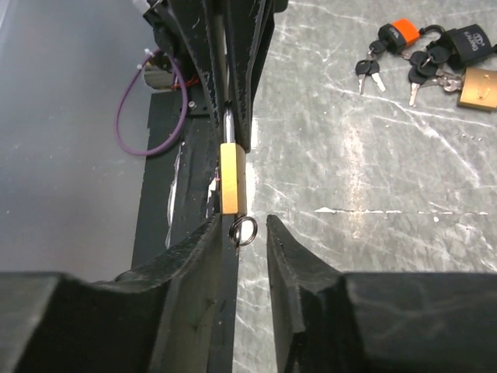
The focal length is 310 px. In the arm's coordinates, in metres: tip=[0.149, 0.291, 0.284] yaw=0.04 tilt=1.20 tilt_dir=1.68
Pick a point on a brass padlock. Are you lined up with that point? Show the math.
Brass padlock: pixel (478, 95)
Going straight down, the gripper lands at: (243, 222)
Error right in the image ≈ 0.268 m
Error up in the image ≈ 0.217 m
Image right, in the arm's axes = (cos(yaw), sin(yaw)) = (cos(0.04), sin(0.04)) = (0.999, 0.040)
Image up, in the arm's axes = (-sin(yaw), cos(yaw)) = (-0.040, 0.999)
Move = error right × image right + error up × image up = 0.268 × (0.999, 0.040) + 0.217 × (-0.040, 0.999) = (0.259, 0.228) m
New position = tip + move = (0.149, 0.291) + (0.259, 0.228) = (0.408, 0.519) m
Length of the move = √(0.259² + 0.228²) = 0.345 m
Lined up (within 0.02 m)? 0.345 ≥ 0.02, so no
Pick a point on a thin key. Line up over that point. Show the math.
Thin key: pixel (363, 66)
Going straight down, the gripper lands at: (243, 222)
Error right in the image ≈ 0.125 m
Error up in the image ≈ 0.286 m
Image right, in the arm's axes = (cos(yaw), sin(yaw)) = (cos(0.04), sin(0.04)) = (0.999, 0.040)
Image up, in the arm's axes = (-sin(yaw), cos(yaw)) = (-0.040, 0.999)
Move = error right × image right + error up × image up = 0.125 × (0.999, 0.040) + 0.286 × (-0.040, 0.999) = (0.113, 0.291) m
New position = tip + move = (0.149, 0.291) + (0.113, 0.291) = (0.262, 0.582) m
Length of the move = √(0.113² + 0.291²) = 0.312 m
Lined up to begin with (within 0.02 m)? 0.312 ≥ 0.02, so no
